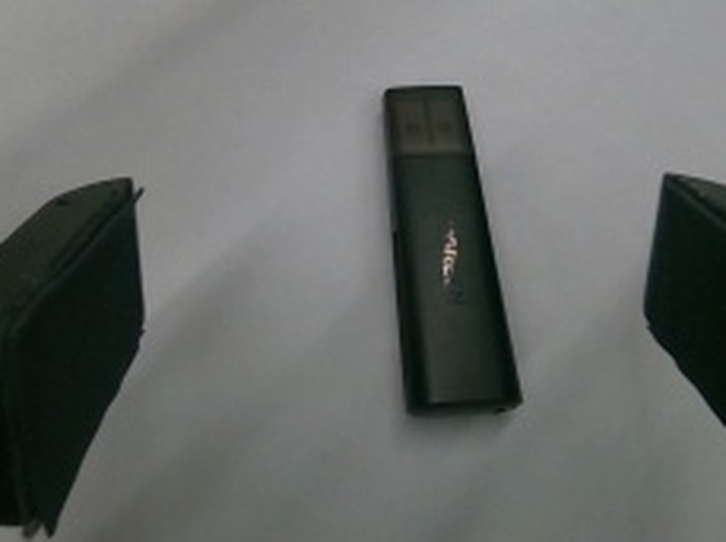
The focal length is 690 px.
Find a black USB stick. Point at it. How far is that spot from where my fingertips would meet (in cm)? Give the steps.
Where the fingertips would meet: at (383, 223), depth ≈ 11.4 cm
Black USB stick: at (461, 378), depth ≈ 11.0 cm
Forward = object depth - fingertip depth = 11.0 - 11.4 = -0.4 cm
Right of the fingertips ≈ 1.2 cm
Down from the fingertips ≈ 2.5 cm
Distance = √(forward² + right² + down²) = √((-0.4)² + 1.2² + 2.5²) = 2.8 cm
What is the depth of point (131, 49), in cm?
14.6
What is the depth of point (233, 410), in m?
0.114
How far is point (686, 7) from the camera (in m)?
0.155
